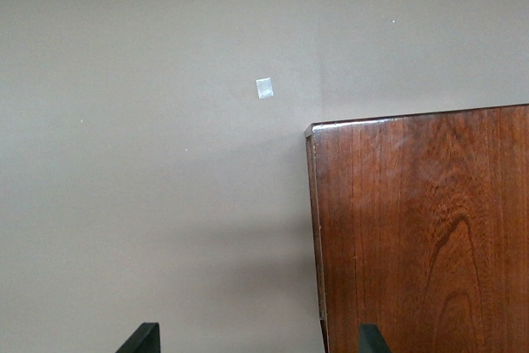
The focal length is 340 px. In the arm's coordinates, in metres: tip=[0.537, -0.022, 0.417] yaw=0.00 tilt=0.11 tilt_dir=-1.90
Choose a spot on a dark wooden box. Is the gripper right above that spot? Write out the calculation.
Dark wooden box: pixel (434, 253)
Going straight down, the gripper lands at: (283, 193)
Error right in the picture ≈ 0.174 m
Error up in the picture ≈ -0.037 m
Picture right, in the arm's axes = (cos(yaw), sin(yaw)) = (cos(0.00), sin(0.00)) = (1.000, 0.000)
Picture up, in the arm's axes = (-sin(yaw), cos(yaw)) = (0.000, 1.000)
Move = error right × picture right + error up × picture up = 0.174 × (1.000, 0.000) + (-0.037) × (0.000, 1.000) = (0.174, -0.037) m
Target = tip + move = (0.537, -0.022) + (0.174, -0.037) = (0.711, -0.059) m
Length of the move = √(0.174² + (-0.037)²) = 0.178 m
Lined up (within 0.02 m)? 0.178 ≥ 0.02, so no
